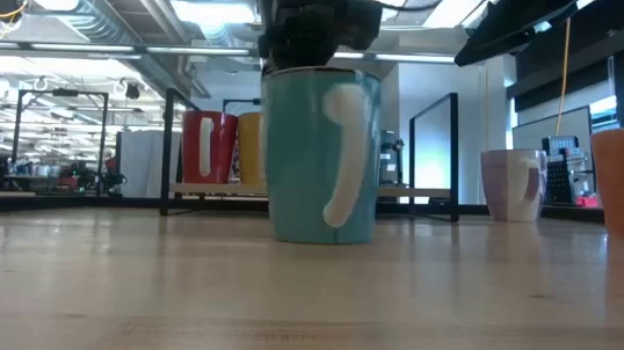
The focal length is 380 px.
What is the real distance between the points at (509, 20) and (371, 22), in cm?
11.5
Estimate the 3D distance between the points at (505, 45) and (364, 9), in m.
0.151
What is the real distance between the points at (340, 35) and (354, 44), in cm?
2.1
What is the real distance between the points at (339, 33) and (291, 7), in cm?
11.8
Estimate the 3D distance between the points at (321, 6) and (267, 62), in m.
0.150
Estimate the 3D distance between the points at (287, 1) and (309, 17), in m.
0.035
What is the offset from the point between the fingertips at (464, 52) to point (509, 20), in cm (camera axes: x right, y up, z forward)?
2.3, 1.8, -3.5
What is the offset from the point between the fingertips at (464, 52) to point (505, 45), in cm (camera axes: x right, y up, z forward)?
4.8, 1.2, 1.8
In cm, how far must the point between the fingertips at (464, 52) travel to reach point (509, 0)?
5.5
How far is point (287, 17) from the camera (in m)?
0.328
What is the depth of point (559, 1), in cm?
30.7
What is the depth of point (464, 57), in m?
0.376
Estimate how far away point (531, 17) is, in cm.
31.5
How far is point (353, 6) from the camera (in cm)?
27.0
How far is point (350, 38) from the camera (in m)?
0.374
